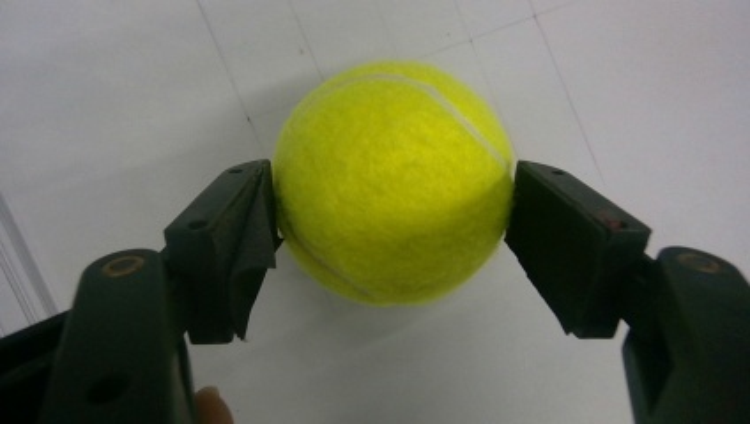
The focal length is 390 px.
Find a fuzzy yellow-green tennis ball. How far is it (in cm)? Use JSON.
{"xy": [395, 158], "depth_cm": 7.8}
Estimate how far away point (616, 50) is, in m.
0.161
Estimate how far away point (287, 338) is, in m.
0.137
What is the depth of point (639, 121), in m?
0.163
